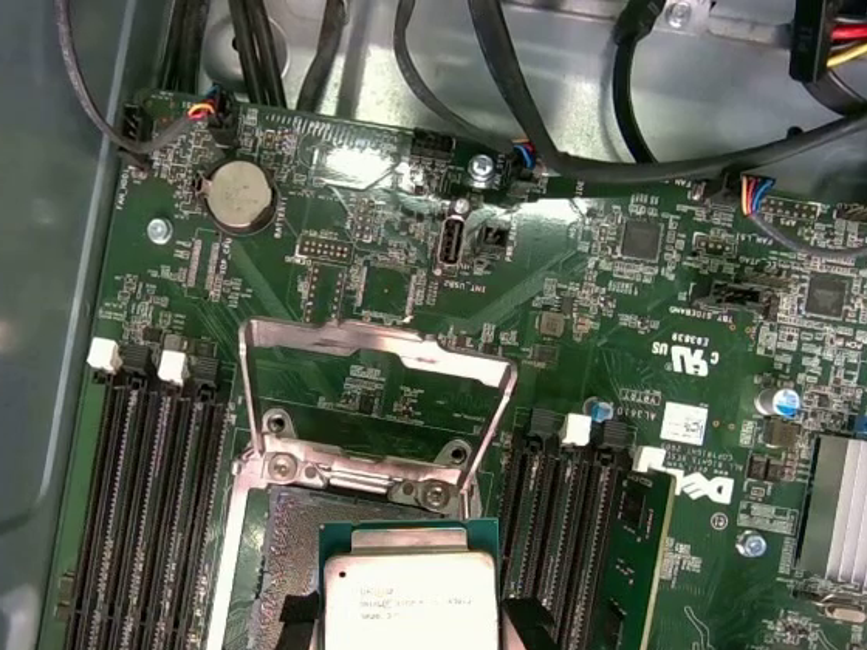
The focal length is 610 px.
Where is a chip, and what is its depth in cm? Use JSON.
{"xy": [827, 290], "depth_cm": 18.3}
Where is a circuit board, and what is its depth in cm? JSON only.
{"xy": [644, 302], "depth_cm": 18.6}
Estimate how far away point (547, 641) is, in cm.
12.0
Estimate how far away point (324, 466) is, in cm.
18.2
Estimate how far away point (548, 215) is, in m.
0.19
